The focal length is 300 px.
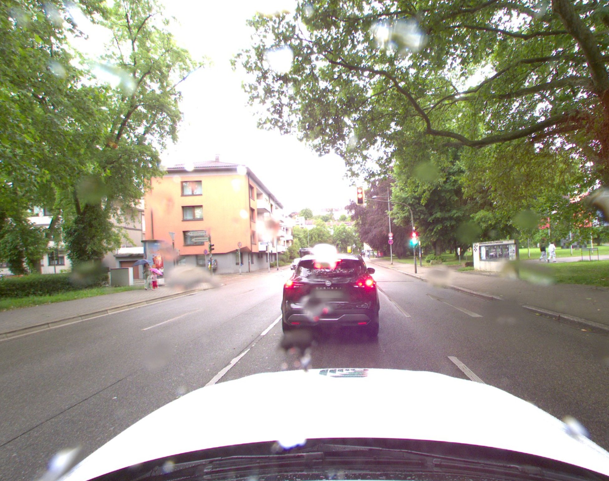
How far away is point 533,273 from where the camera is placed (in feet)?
42.3

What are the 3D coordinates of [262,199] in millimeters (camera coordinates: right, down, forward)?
(-5336, -5187, 40803)

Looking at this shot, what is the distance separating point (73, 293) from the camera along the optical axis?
15.7 meters

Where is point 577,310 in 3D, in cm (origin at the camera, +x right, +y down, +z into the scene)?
(631, 158, 620)

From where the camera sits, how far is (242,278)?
90.7 feet

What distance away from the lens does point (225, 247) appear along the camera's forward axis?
3516 cm

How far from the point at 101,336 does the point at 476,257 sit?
2007 centimetres

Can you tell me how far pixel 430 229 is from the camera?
108 ft

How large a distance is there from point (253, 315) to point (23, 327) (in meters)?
5.71

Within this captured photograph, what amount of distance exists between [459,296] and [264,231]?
3660 cm

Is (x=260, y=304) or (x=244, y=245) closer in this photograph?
(x=260, y=304)

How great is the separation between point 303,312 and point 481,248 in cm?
1757

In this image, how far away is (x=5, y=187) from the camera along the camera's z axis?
544 inches

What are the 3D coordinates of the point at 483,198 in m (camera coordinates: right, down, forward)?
(16.69, -3.85, 26.55)

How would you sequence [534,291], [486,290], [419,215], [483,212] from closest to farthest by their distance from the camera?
[534,291], [486,290], [483,212], [419,215]

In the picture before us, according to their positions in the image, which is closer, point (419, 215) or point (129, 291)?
point (129, 291)

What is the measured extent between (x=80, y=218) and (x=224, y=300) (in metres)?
11.3

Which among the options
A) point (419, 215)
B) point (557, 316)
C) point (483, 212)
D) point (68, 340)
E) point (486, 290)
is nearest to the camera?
point (557, 316)

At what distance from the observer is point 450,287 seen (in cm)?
1318

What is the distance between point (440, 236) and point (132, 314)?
29.5 meters

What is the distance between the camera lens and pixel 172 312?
33.5ft

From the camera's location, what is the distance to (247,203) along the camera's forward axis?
36.3 m

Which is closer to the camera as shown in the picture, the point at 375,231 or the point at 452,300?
the point at 452,300
